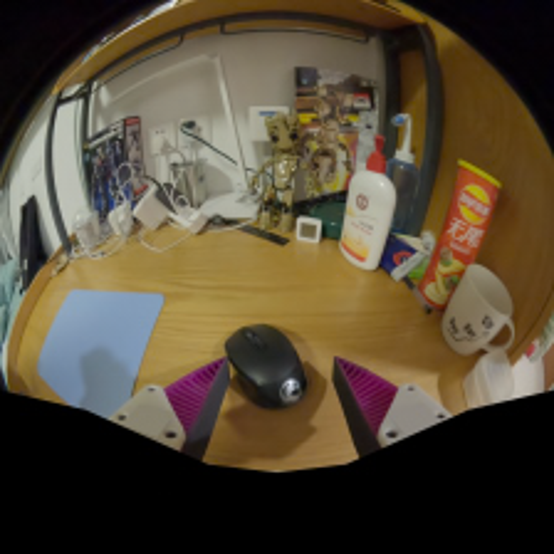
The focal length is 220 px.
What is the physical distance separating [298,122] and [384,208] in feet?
0.828

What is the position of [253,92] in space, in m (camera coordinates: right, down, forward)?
(-0.057, -0.436, 0.369)

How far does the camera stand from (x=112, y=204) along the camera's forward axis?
452 mm

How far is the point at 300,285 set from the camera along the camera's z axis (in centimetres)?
29.9

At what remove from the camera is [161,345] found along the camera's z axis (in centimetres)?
22.0

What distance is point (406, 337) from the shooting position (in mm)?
224

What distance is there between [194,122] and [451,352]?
0.678 meters

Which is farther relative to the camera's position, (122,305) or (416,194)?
(416,194)

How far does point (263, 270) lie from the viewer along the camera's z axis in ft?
1.061

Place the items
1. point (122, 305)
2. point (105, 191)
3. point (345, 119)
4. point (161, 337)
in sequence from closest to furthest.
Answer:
point (161, 337)
point (122, 305)
point (345, 119)
point (105, 191)

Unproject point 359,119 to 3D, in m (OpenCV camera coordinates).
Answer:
(0.180, -0.342, 0.353)

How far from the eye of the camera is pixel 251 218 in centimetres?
43.8

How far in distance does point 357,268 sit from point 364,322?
0.109 m

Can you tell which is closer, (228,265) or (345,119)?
(228,265)

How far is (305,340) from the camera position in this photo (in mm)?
232

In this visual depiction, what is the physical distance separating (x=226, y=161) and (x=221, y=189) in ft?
0.251

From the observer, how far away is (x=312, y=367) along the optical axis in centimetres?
20.5

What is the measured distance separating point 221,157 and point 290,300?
424mm

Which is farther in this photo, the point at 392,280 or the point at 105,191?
the point at 105,191

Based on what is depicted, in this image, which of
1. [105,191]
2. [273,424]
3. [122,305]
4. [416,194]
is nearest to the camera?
[273,424]

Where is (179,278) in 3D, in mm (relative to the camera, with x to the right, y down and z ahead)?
(-152, 3, 311)

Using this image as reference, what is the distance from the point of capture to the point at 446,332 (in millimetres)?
210

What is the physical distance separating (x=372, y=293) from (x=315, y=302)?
0.087 m
